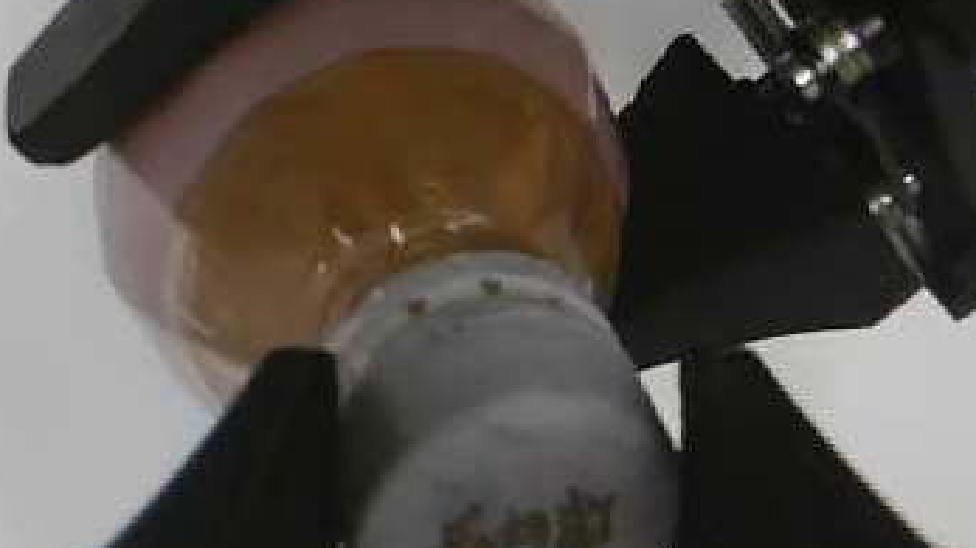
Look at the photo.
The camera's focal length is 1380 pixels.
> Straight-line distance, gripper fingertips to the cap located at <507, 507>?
0.010 metres
